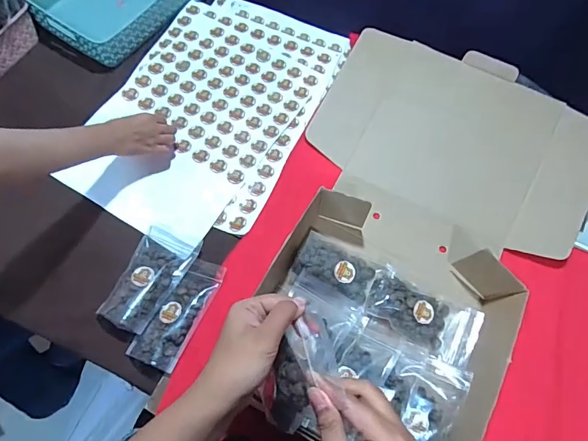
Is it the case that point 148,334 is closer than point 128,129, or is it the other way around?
point 148,334

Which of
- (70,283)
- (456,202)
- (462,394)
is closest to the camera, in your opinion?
(462,394)

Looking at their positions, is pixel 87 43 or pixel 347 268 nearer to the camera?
pixel 347 268

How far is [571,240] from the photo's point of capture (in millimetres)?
681

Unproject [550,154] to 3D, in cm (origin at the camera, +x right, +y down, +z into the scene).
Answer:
(43.4, -11.2, 69.2)

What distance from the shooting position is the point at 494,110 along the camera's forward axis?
718mm

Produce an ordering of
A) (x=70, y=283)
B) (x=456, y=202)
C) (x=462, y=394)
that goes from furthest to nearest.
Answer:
(x=456, y=202) > (x=70, y=283) > (x=462, y=394)

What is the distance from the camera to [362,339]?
1.956 ft

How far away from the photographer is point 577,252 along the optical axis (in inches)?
27.36

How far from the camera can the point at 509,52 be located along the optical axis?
0.739 m

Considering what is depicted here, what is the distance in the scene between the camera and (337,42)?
0.908m

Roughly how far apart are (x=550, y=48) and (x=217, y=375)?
0.765m

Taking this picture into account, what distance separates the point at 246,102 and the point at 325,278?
16.00 inches

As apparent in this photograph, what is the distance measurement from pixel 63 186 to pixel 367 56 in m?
0.595

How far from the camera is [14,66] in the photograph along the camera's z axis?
80.5 cm

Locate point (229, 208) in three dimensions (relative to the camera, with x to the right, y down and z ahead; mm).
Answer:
(-113, -22, 718)

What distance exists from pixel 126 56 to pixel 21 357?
2.692 ft

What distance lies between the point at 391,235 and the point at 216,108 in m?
0.418

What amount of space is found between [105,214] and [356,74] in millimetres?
532

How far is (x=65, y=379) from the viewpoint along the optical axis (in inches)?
47.80

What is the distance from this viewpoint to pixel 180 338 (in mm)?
595

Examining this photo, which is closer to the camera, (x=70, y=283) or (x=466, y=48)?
(x=70, y=283)

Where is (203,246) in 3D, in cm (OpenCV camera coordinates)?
(-15.0, 4.4, 67.8)
